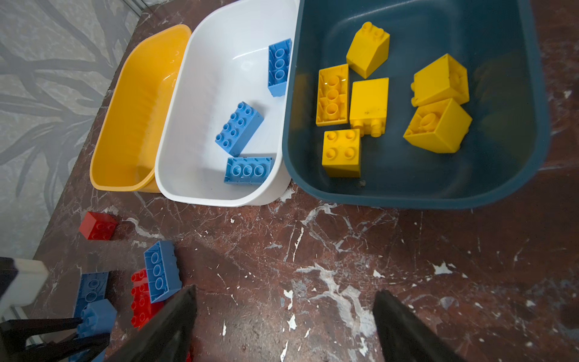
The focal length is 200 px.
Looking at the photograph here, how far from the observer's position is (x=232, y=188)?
268mm

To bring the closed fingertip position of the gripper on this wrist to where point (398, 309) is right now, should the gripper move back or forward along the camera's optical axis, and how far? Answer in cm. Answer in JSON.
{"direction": "back", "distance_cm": 1.9}

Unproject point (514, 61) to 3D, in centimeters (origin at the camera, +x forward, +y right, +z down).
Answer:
(13.6, 15.5, -7.5)

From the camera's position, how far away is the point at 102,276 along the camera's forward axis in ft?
1.041

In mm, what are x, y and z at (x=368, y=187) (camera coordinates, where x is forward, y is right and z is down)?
(201, 85, 5)

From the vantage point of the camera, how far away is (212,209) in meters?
0.280

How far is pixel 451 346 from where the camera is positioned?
15.4 cm

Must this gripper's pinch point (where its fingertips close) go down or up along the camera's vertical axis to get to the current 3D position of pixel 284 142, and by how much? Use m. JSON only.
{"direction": "up", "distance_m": 0.082}

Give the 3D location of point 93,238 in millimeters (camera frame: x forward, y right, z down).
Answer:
(330, -305, 86)

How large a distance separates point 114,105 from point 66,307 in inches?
13.38

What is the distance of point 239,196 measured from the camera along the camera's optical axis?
25.7 cm

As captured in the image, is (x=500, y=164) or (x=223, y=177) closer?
(x=500, y=164)

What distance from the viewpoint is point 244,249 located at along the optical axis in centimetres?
24.5

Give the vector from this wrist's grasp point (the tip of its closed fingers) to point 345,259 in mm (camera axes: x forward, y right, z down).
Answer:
(104, 63, 20)

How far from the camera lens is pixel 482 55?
6.69 inches

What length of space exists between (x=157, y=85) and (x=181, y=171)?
0.235 metres

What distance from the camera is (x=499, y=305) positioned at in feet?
0.491

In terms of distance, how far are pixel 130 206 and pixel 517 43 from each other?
48.7cm

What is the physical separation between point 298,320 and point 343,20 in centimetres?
32.7

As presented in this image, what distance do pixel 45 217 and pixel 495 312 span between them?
2.703 feet

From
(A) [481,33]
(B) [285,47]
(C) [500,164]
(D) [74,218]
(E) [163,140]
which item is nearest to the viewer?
(C) [500,164]

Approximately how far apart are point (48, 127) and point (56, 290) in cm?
35.3

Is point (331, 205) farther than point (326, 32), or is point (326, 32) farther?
point (326, 32)

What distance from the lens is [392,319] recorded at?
7.8cm

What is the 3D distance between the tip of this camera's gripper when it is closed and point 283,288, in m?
0.133

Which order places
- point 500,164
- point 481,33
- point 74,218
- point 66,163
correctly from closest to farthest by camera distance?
point 500,164 < point 481,33 < point 74,218 < point 66,163

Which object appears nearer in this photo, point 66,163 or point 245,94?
point 245,94
